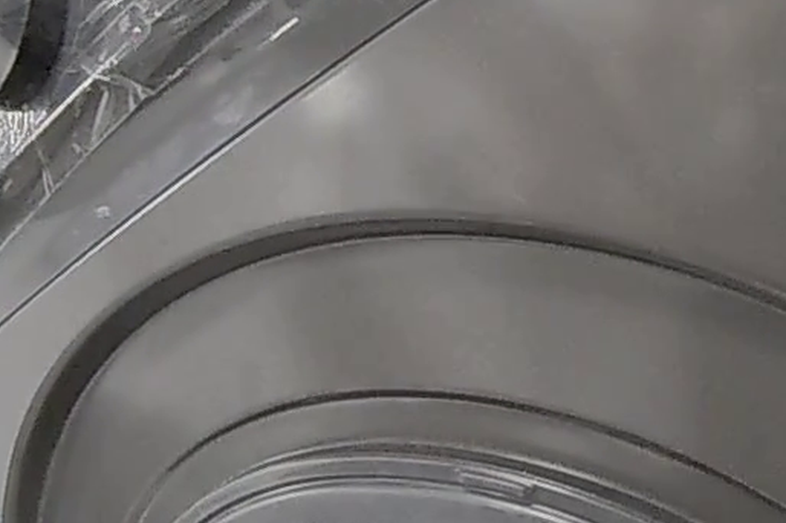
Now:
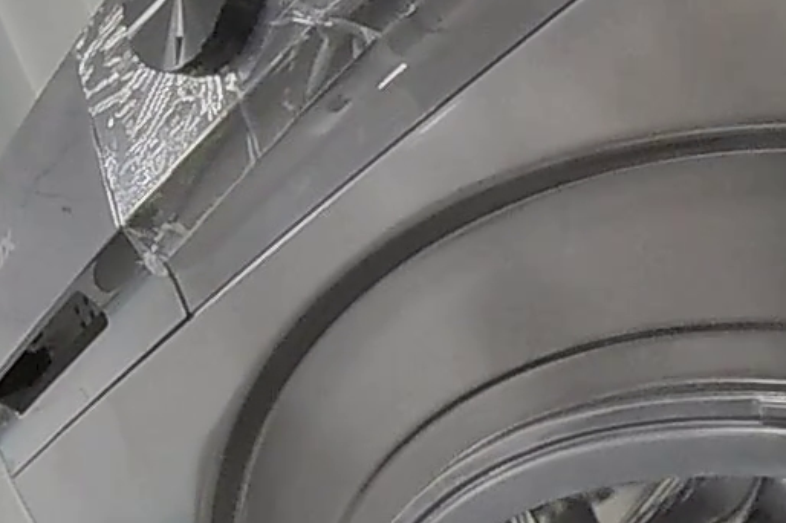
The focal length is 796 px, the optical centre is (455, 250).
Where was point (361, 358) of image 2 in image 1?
[140, 386]
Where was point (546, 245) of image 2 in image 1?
[291, 304]
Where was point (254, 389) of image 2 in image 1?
[49, 403]
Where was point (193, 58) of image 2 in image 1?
out of view
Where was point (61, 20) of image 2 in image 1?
out of view
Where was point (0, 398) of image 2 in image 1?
out of view
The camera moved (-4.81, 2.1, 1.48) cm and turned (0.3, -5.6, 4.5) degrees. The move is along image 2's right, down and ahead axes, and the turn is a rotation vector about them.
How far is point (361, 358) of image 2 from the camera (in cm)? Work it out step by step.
Same point in image 1: (140, 386)
Lens distortion: too large to triangulate
Depth ≈ 25.7 cm
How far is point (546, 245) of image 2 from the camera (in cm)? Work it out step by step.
Same point in image 1: (291, 304)
Lens distortion: small
Without the rotation = (291, 304) rotated by (-0.3, 5.6, -4.5) degrees = (375, 317)
Disparity in x = 375 - 546 = -171 px
Pixels from centre = 375 - 455 = -80 px
Depth = (focal length · move right - pixels from centre · move ahead) / disparity = (796 · (-4.81) - (-80) · 1.48) / (-171) = (-3828.76 - (-118.4)) / (-171) = -3710.36 / (-171) = 21.7 cm
